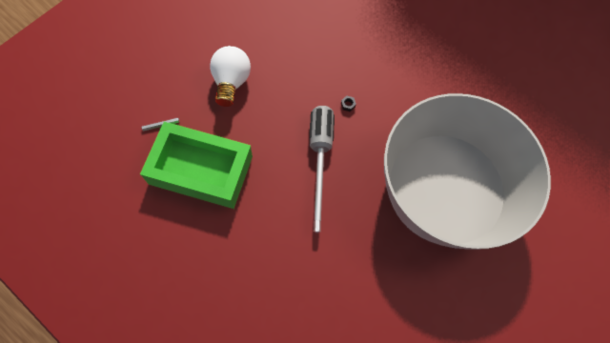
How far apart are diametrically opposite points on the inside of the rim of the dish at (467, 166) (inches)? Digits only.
5

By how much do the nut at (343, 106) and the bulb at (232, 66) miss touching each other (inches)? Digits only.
4

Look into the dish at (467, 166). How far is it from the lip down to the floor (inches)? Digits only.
2

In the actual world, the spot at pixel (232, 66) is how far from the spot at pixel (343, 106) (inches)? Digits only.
4

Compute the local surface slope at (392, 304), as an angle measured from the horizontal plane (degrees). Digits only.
0

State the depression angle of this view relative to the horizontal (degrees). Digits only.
68

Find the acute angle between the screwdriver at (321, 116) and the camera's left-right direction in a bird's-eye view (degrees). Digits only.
87

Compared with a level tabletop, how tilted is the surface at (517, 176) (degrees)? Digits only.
74

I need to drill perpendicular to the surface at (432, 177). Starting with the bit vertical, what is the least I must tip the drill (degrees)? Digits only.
0

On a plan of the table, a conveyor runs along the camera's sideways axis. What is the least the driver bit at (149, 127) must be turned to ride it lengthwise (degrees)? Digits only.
17

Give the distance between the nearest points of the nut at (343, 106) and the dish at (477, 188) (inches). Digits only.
2

